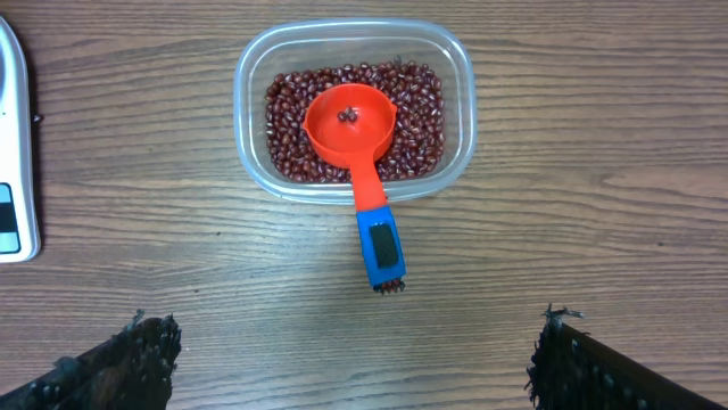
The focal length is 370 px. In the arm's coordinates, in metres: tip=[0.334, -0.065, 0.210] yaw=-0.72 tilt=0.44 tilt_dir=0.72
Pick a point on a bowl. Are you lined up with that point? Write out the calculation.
Bowl: pixel (314, 44)
Spot straight below the gripper: (346, 246)
Error right in the image ~ -0.025 m
Error up in the image ~ 0.145 m
Image right, in the arm's axes = (cos(yaw), sin(yaw)) = (cos(-0.72), sin(-0.72)) = (0.752, -0.659)
Image up, in the arm's axes = (-sin(yaw), cos(yaw)) = (0.659, 0.752)
Move = error right * image right + error up * image up = -0.025 * (0.752, -0.659) + 0.145 * (0.659, 0.752) = (0.077, 0.126) m
New position = tip + move = (0.334, -0.065) + (0.077, 0.126) = (0.411, 0.061) m
Distance to move = sqrt(0.077**2 + 0.126**2) = 0.148 m
Lined up (within 0.02 m)? 0.148 >= 0.02, so no
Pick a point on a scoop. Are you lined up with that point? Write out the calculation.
Scoop: pixel (349, 142)
Spot straight below the gripper: (346, 246)
Error right in the image ~ 0.001 m
Error up in the image ~ 0.079 m
Image right, in the arm's axes = (cos(yaw), sin(yaw)) = (cos(-0.72), sin(-0.72)) = (0.752, -0.659)
Image up, in the arm's axes = (-sin(yaw), cos(yaw)) = (0.659, 0.752)
Move = error right * image right + error up * image up = 0.001 * (0.752, -0.659) + 0.079 * (0.659, 0.752) = (0.053, 0.059) m
New position = tip + move = (0.334, -0.065) + (0.053, 0.059) = (0.387, -0.006) m
Distance to move = sqrt(0.053**2 + 0.059**2) = 0.079 m
Lined up (within 0.02 m)? 0.079 >= 0.02, so no
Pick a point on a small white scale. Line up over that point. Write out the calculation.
Small white scale: pixel (18, 223)
Spot straight below the gripper: (346, 246)
Error right in the image ~ -0.255 m
Error up in the image ~ 0.018 m
Image right, in the arm's axes = (cos(yaw), sin(yaw)) = (cos(-0.72), sin(-0.72)) = (0.752, -0.659)
Image up, in the arm's axes = (-sin(yaw), cos(yaw)) = (0.659, 0.752)
Move = error right * image right + error up * image up = -0.255 * (0.752, -0.659) + 0.018 * (0.659, 0.752) = (-0.180, 0.182) m
New position = tip + move = (0.334, -0.065) + (-0.180, 0.182) = (0.154, 0.117) m
Distance to move = sqrt((-0.180)**2 + 0.182**2) = 0.256 m
Already lined up (within 0.02 m)? 0.256 >= 0.02, so no
